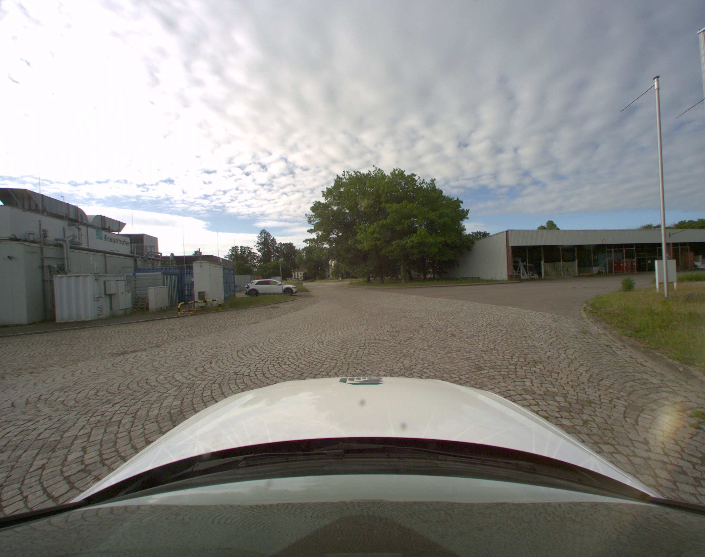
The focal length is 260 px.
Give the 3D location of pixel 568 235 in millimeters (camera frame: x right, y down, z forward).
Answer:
(24761, -4821, 31013)

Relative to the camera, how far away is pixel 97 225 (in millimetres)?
16450

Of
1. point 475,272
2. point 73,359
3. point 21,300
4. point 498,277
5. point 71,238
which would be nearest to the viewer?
point 73,359

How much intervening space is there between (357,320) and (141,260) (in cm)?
1984

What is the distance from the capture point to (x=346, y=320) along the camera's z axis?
8.90m

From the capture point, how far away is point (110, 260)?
16.5 m

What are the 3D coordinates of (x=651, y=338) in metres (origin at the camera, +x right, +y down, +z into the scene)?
(5.59, 1.15, 5.01)

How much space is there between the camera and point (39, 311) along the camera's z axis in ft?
38.2

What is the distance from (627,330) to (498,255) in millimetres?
27387

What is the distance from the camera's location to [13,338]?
9.19 meters

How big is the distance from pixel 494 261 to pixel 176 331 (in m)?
31.7

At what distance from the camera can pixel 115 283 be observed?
12871 mm

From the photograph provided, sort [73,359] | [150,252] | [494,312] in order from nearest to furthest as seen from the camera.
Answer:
1. [73,359]
2. [494,312]
3. [150,252]

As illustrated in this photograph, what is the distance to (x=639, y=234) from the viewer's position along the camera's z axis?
34.0 meters

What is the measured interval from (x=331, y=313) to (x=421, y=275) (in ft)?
120

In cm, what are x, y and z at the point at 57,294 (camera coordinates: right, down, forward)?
(-1297, 77, 1140)

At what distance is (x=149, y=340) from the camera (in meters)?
8.22

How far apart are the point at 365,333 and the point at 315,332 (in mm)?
1420

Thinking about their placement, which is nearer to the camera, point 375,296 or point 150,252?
point 375,296

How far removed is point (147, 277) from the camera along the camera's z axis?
612 inches

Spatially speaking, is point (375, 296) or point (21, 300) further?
point (375, 296)

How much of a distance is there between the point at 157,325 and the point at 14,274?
6687 millimetres

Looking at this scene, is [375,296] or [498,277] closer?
[375,296]
